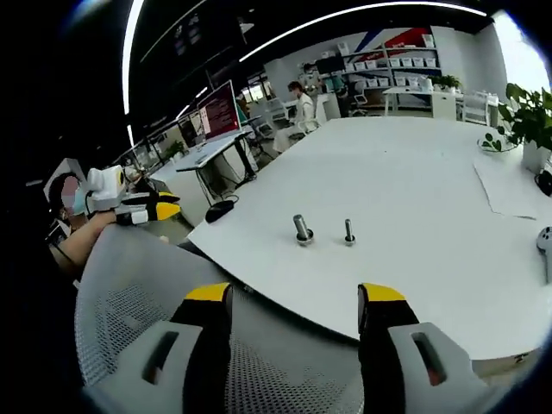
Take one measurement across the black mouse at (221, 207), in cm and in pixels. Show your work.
True span ≈ 10.5 cm
Edge pixels: (205, 219), (231, 201)
Span in the image = √((231 - 205)² + (219 - 201)²) = 32 px
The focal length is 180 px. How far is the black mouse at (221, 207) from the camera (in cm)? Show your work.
Depth = focal length · true span / span in the image = 180 · 10.5 / 32 = 59.1 cm
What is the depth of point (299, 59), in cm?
404.3
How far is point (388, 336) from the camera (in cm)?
4.8
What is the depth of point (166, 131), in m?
3.92
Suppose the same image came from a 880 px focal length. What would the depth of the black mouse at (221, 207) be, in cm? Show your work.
Depth = focal length · true span / span in the image = 880 · 10.5 / 32 = 288.8 cm
